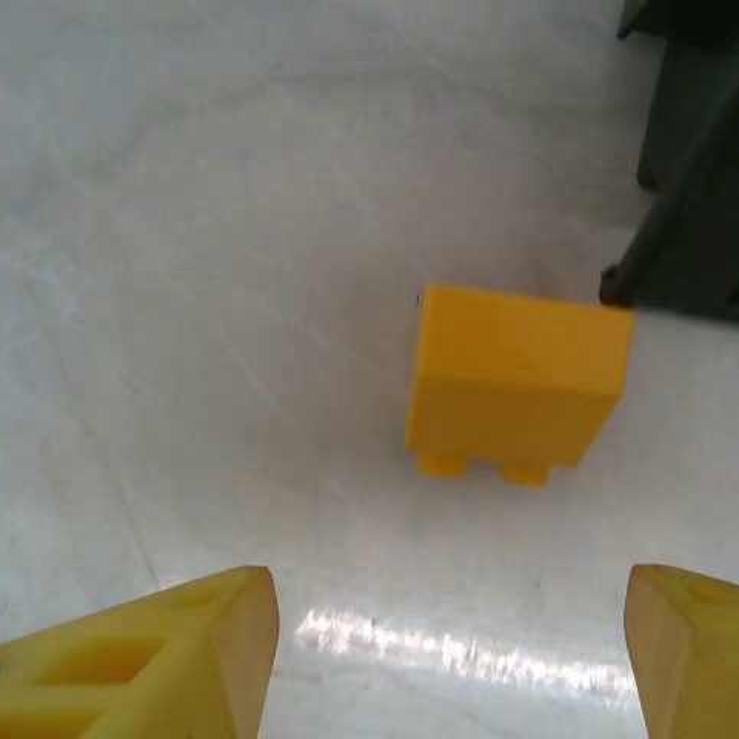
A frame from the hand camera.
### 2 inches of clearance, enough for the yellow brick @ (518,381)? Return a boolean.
True

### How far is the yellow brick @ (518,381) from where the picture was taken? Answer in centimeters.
About 8.9 centimeters from the camera.

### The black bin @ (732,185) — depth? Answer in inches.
2.8 inches.

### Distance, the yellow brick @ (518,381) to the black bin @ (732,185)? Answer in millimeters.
My estimate is 38 millimeters.

